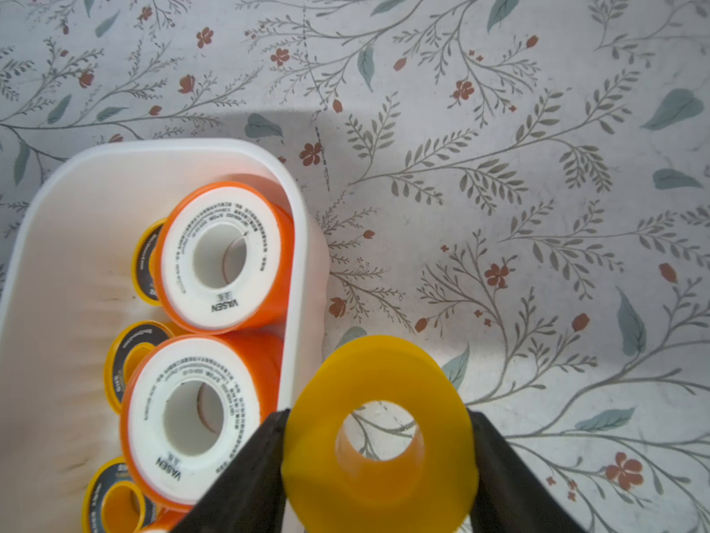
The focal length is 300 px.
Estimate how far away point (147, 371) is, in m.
0.15
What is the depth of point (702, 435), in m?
0.14
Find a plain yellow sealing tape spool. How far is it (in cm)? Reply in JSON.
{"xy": [350, 493], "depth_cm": 8.7}
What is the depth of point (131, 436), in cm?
14.5
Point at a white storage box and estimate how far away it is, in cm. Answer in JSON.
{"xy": [43, 431], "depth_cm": 17.7}
